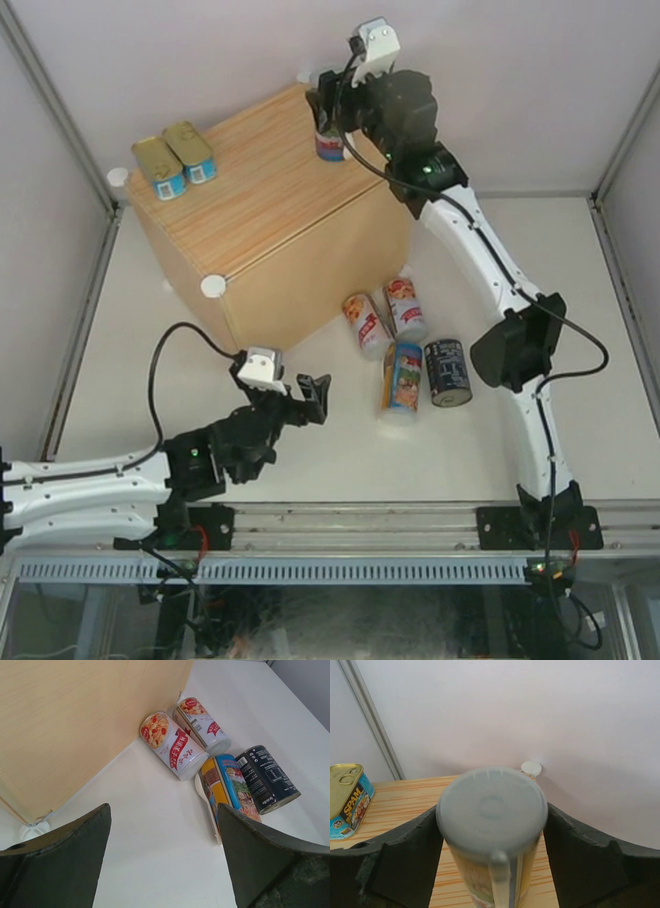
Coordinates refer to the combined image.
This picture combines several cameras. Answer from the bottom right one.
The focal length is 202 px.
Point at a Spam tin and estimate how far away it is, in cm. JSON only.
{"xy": [348, 797], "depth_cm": 25.9}
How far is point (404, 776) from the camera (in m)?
0.752
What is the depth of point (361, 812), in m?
0.284
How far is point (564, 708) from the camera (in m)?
0.284
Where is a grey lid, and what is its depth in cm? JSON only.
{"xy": [491, 809], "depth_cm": 11.3}
